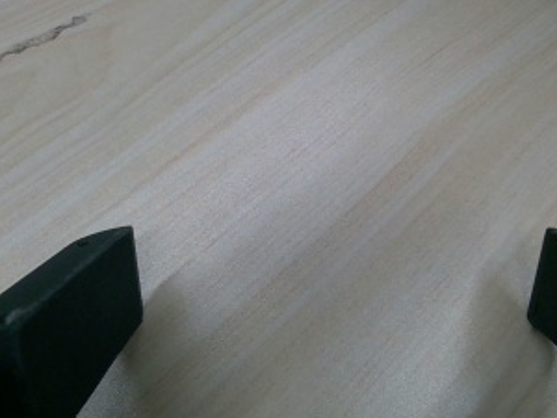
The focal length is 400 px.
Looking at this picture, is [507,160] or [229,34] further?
[229,34]

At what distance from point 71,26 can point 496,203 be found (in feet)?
0.516

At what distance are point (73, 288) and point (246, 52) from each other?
104 mm

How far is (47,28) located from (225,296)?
0.404 feet

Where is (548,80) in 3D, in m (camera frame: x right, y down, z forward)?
(0.090, -0.043, 0.130)

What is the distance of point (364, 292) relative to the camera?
101 mm

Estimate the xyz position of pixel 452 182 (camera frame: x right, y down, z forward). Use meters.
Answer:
(0.050, -0.007, 0.114)

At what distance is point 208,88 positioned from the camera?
0.135m

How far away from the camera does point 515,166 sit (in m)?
0.115

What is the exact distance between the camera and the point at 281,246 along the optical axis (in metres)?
0.108

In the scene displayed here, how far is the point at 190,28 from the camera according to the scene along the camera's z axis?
0.148 m

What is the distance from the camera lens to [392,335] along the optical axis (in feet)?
0.314

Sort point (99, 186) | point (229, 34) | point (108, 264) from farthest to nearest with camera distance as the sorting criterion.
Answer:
point (229, 34), point (99, 186), point (108, 264)

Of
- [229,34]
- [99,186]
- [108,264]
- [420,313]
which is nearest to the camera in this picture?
[108,264]

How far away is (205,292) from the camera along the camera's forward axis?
10.3 cm

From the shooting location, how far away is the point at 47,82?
0.456 feet

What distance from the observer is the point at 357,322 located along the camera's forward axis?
9.8cm

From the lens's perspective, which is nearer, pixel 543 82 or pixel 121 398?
pixel 121 398

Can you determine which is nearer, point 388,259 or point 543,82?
point 388,259

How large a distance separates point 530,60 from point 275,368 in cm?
13.1

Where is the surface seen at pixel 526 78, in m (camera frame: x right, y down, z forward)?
(0.083, -0.044, 0.131)

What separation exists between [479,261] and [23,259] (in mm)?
121
